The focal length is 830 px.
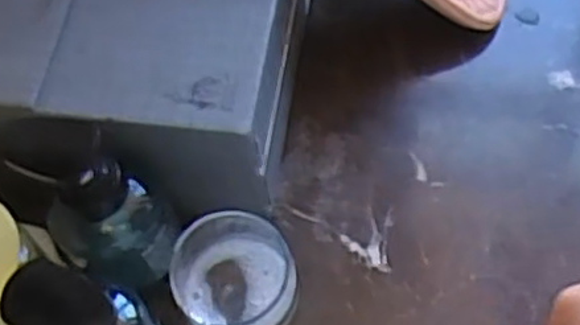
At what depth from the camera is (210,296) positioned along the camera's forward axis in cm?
53.0

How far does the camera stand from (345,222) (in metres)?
0.573

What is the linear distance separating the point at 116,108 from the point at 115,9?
0.070 meters

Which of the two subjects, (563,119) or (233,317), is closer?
(233,317)

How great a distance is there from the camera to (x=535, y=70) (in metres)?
0.613

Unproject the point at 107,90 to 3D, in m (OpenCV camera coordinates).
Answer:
(-0.101, -0.041, 0.475)

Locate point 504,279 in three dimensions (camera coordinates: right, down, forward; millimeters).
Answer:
(142, 77, 548)

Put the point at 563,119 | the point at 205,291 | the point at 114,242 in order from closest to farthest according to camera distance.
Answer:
the point at 114,242
the point at 205,291
the point at 563,119

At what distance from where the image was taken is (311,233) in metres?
0.569

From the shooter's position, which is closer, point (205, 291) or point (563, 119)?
point (205, 291)

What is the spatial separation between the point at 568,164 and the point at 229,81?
0.856ft

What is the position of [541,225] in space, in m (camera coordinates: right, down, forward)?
(0.172, 0.043, 0.563)

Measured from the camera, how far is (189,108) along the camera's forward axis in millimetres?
466

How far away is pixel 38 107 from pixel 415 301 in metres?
0.262

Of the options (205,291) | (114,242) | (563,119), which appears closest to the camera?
(114,242)

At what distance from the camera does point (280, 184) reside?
23.00 inches

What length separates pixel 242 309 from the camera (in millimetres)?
525

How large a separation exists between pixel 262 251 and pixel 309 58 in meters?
0.176

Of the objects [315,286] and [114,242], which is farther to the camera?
[315,286]

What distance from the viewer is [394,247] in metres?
0.563

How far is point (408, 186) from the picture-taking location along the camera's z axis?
58.1 centimetres

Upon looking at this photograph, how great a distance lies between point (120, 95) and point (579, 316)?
0.293 metres

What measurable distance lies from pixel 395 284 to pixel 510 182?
0.363 ft
